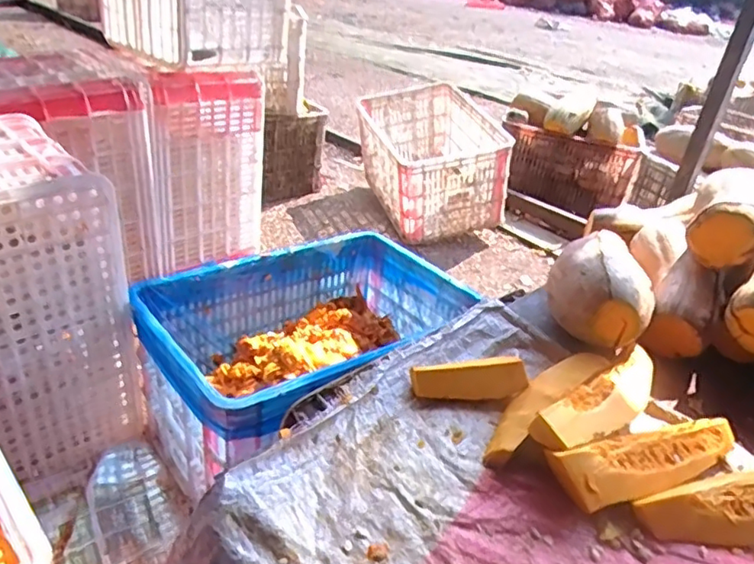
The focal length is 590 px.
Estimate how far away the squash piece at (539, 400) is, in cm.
69.2
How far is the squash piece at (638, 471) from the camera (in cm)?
62.1
